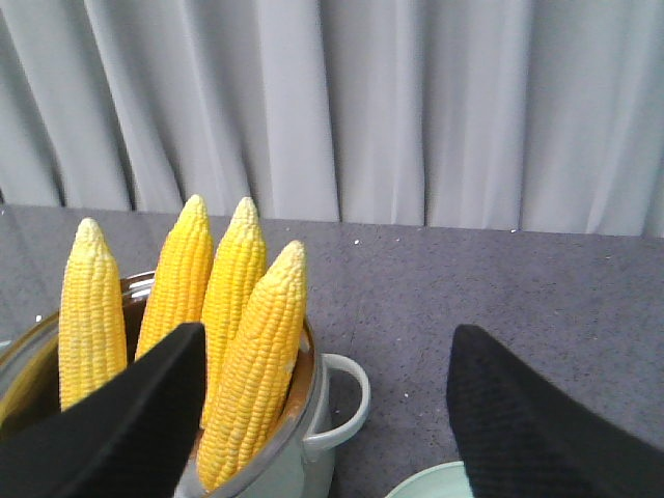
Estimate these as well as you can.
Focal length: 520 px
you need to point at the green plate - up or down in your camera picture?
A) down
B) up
A
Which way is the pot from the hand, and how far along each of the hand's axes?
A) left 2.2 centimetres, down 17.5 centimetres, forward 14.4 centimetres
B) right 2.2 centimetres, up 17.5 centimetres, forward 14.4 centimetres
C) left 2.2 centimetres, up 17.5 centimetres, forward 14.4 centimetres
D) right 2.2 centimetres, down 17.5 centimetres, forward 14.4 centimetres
A
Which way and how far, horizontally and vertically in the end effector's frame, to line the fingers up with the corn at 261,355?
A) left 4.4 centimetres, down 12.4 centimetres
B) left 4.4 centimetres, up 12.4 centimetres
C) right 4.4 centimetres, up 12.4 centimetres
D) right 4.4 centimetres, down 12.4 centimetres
A
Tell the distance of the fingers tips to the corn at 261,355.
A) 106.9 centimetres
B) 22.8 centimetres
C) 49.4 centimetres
B
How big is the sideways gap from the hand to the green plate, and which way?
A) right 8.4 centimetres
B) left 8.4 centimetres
A
